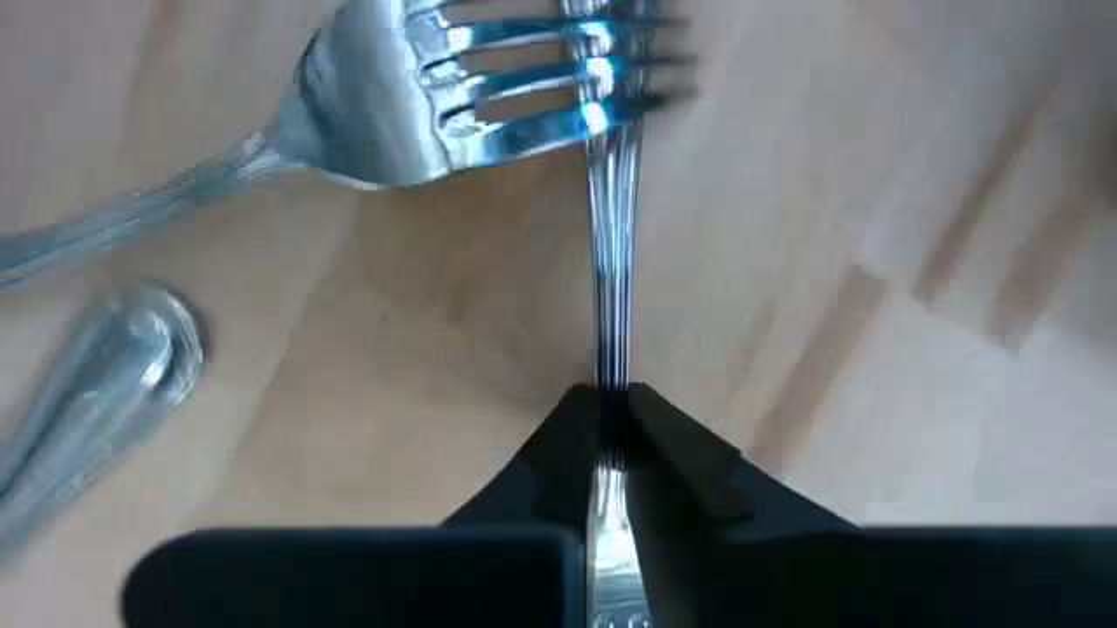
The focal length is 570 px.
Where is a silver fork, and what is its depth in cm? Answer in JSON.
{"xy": [377, 128], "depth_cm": 9.5}
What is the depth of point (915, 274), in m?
0.12
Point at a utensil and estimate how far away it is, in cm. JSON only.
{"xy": [126, 372], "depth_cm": 10.8}
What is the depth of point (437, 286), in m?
0.11
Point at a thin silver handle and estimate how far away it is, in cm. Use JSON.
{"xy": [41, 250], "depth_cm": 10.4}
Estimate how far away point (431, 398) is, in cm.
11.4
